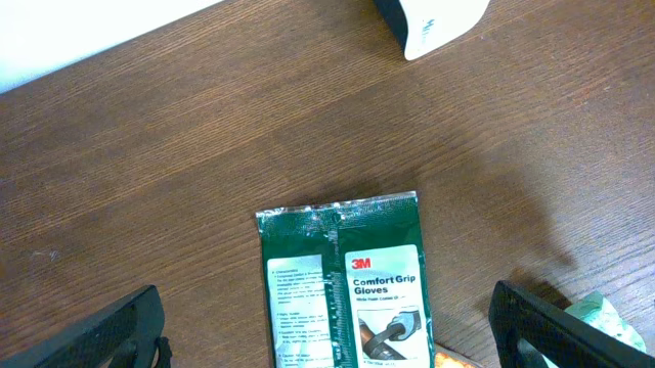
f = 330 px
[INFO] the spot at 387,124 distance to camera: 320mm.
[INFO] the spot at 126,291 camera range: 298mm.
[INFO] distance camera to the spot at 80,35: 309mm.
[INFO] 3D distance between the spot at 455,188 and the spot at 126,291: 317mm.
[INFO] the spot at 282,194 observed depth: 310mm.
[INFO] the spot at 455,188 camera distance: 311mm.
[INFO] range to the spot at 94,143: 318mm.
